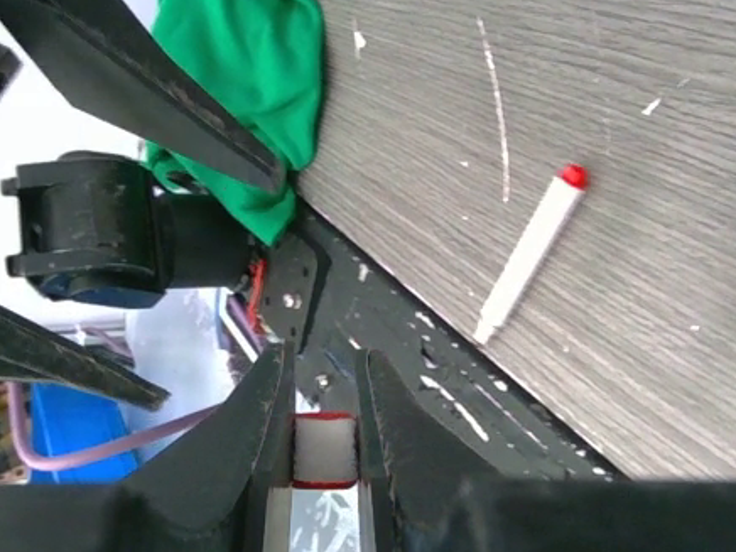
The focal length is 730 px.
How far is the spot at pixel x=522, y=58 from the spot at pixel x=416, y=124? Give it in millimetres. No need to be exact. Just the number.
72
How far off is the spot at pixel x=367, y=107 from whoever took this picture? Give it in millimetres. No need to be exact. Just the number.
381
Find the distance between the spot at pixel x=522, y=58 and the camera. Give it in millimetres. No need to be exact. Just the number.
285
which one closer to camera, the spot at pixel x=392, y=458 or the spot at pixel x=608, y=103?
spot at pixel x=392, y=458
Pick the farther one: the spot at pixel x=470, y=286 or the spot at pixel x=184, y=461.
spot at pixel x=470, y=286
Depth to the spot at pixel x=416, y=124, please. Give it in millimetres. No need to be exact. Just the number.
345
